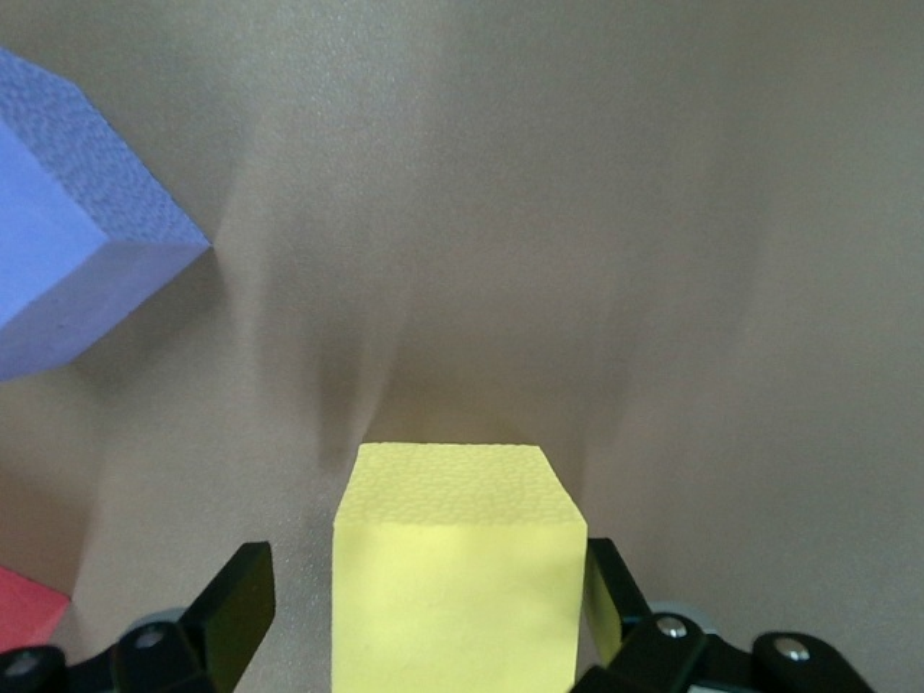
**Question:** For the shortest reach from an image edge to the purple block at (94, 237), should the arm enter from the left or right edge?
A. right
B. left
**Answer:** B.

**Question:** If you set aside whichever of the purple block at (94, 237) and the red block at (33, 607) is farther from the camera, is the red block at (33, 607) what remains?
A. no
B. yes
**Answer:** A.

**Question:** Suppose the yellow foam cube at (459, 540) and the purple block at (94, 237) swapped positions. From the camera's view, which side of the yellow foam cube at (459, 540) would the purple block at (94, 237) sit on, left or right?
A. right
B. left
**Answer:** A.

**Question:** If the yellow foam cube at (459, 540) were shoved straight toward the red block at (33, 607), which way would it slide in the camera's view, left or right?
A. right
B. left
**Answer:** B.

